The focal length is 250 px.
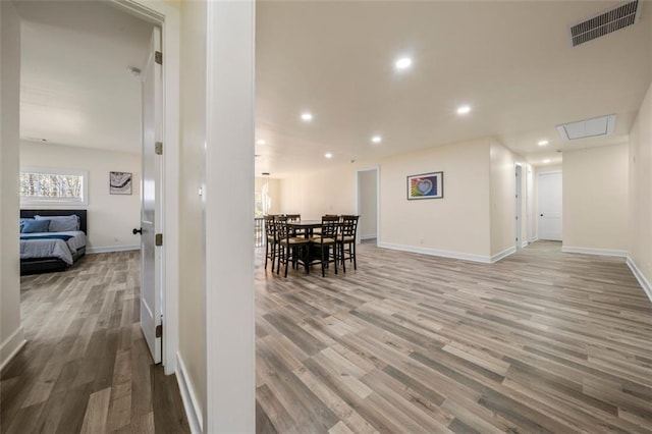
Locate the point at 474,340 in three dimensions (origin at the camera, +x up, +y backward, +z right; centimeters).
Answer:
(-100, -198, 119)

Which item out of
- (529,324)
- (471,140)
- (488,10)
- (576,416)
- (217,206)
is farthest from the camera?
(471,140)

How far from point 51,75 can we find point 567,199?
9.52 meters

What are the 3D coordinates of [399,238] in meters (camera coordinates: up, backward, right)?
(-0.56, -6.30, 1.90)

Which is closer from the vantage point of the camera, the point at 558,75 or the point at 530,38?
the point at 530,38

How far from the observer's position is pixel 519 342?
1950 millimetres

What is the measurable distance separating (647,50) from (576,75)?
0.48 meters

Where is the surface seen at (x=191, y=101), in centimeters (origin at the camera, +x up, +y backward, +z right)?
(62, -131, -72)

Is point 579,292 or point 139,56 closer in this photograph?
point 139,56

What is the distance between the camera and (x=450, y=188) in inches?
209

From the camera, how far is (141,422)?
4.03 ft

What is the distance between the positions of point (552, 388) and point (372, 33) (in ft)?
9.00

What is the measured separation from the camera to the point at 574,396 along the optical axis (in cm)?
140

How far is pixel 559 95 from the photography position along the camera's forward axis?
3.07m

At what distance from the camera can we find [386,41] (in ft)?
6.82

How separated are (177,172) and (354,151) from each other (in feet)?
15.9

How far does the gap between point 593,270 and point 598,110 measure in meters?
2.60

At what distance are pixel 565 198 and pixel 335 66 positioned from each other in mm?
6756

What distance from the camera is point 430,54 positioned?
2248mm

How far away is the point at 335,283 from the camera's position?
3.50 meters

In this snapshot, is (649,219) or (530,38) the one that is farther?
(649,219)

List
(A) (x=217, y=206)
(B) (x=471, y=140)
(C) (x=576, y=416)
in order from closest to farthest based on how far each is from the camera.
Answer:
1. (A) (x=217, y=206)
2. (C) (x=576, y=416)
3. (B) (x=471, y=140)

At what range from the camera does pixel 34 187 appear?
17.6ft
